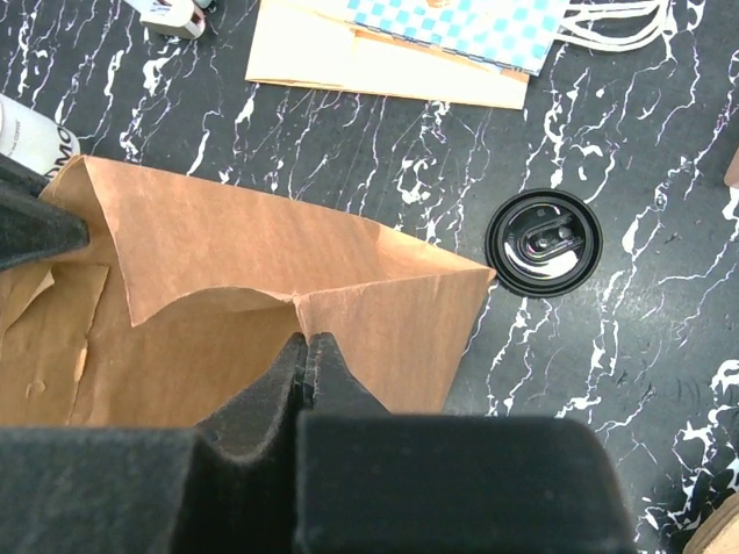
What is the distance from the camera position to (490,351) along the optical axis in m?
0.441

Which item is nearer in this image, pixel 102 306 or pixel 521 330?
pixel 102 306

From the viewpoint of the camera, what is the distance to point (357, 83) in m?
0.471

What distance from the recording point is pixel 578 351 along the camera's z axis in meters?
0.425

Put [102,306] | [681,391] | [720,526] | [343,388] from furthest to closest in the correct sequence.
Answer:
1. [681,391]
2. [720,526]
3. [102,306]
4. [343,388]

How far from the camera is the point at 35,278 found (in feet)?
0.596

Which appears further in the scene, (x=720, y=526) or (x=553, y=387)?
(x=553, y=387)

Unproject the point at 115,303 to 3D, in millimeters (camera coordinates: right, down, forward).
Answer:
(-106, 11, 204)

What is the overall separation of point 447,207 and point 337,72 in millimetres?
165

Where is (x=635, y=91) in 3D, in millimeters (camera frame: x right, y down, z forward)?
(215, -151, 423)

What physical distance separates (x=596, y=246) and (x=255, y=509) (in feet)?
1.337

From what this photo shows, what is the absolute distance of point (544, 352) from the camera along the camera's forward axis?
1.414 ft

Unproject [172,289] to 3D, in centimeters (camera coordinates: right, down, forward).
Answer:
(-6.9, 0.4, 17.1)

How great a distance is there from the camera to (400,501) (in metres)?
0.030

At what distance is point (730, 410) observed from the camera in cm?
39.9

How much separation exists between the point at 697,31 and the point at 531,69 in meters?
0.133

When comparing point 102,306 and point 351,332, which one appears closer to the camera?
point 351,332

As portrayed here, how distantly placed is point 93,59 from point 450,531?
66.5 cm

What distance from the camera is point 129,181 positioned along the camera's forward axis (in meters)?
0.176

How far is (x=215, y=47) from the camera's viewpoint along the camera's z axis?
0.514m

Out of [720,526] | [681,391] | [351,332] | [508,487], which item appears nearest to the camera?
[508,487]

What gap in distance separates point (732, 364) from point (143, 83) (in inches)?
23.93

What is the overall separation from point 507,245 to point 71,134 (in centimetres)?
48.5
